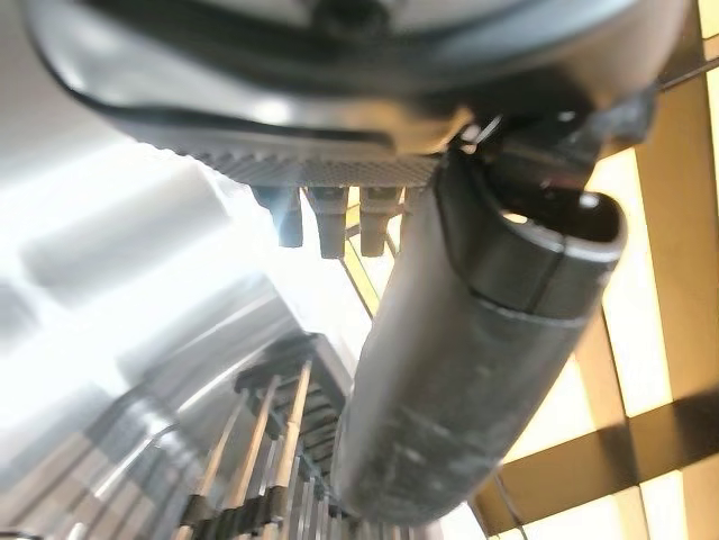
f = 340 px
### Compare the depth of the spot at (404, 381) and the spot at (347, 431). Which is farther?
The spot at (347, 431)

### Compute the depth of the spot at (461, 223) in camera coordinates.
5.1 cm

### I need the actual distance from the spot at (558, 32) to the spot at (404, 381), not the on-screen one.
5.6 cm

